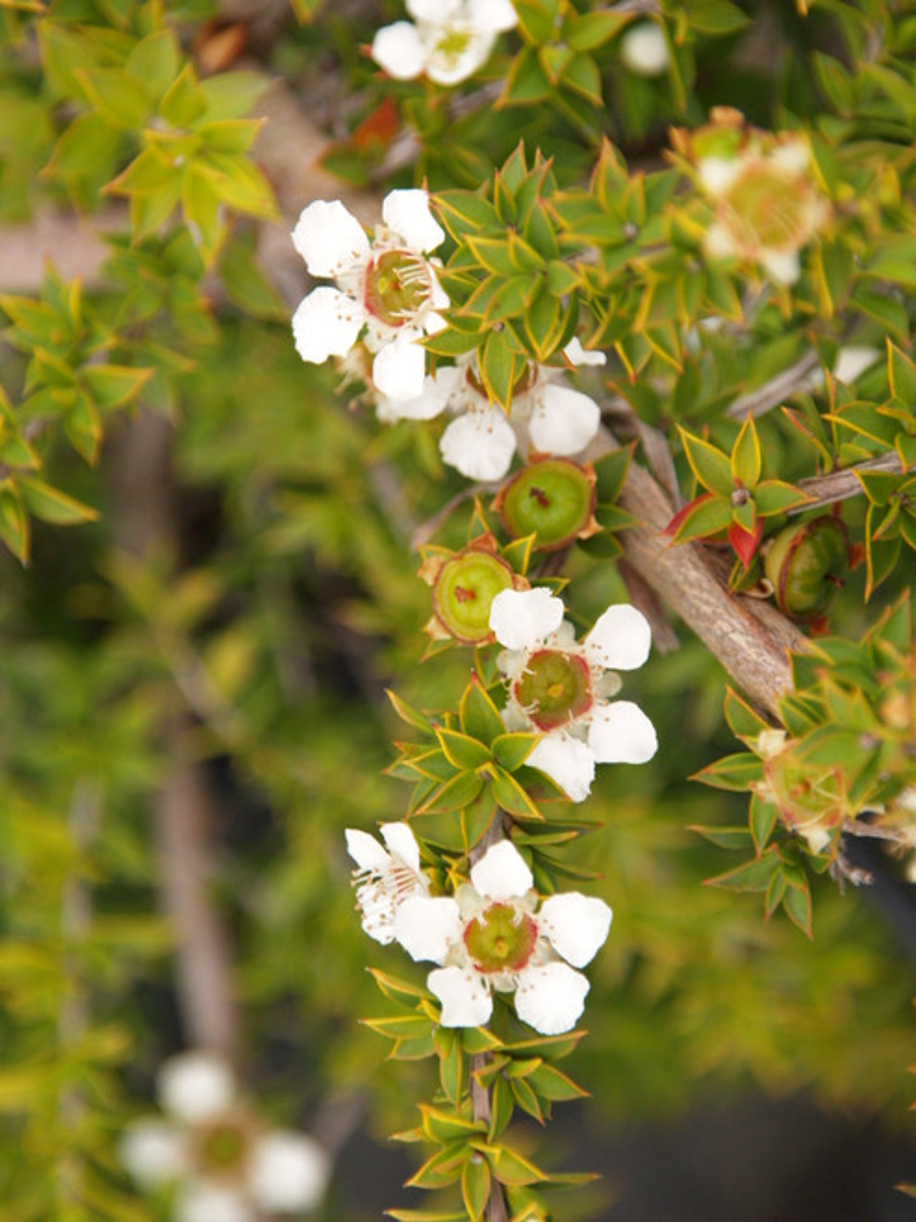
I want to know how far the white flower petal at (329, 238) is from the camera. In centimeters, please. A rough figure will do. Just the number.
Answer:
13
I want to know how far the spot at pixel (508, 232) is from the camera. In centimeters, please. A rough figure will do. Just the number.
Answer:
12
I want to know how far the five-petaled white flower at (499, 429) is from the camera. In centimeters, please. A rough figure will do. Just the number.
Answer:
13
I want to know how far the green seed capsule at (809, 566) is from the camera. In centimeters, please. A rough figure will do. Just the number.
Answer:
13
I want to know how far the spot at pixel (45, 360) is from the camera. In centimeters, please. A rough figure will do. Just the number.
Answer:
14
I want to know how far the spot at pixel (245, 253) is from the camera. In centimeters, please. A rough figure will do. Just the number.
Answer:
16
